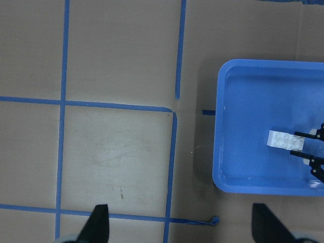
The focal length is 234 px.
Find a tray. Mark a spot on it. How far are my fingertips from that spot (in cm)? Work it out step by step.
Where the fingertips would meet: pixel (181, 206), depth ~ 16.0 cm
Tray: pixel (243, 101), depth ~ 48.8 cm
Forward = object depth - fingertip depth = 48.8 - 16.0 = 32.8 cm
Right of the fingertips ~ 15.3 cm
Down from the fingertips ~ -9.9 cm
Total distance = sqrt(forward**2 + right**2 + down**2) = sqrt(32.8**2 + 15.3**2 + (-9.9)**2) = 37.5 cm
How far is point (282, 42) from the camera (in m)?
0.480
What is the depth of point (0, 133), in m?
0.507
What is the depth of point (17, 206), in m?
0.518
